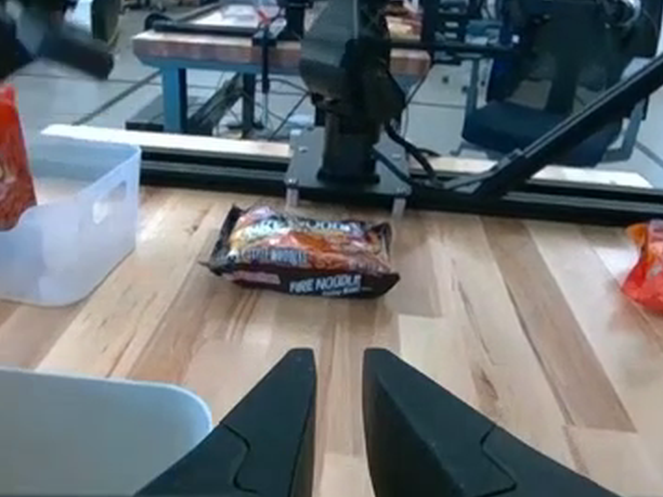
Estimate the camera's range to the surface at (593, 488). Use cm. 6.2
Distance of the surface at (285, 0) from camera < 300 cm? Yes
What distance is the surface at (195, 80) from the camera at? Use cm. 206.8
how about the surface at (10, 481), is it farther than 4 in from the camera Yes
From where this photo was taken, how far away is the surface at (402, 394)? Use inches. 3.4
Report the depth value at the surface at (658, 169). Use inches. 126.3
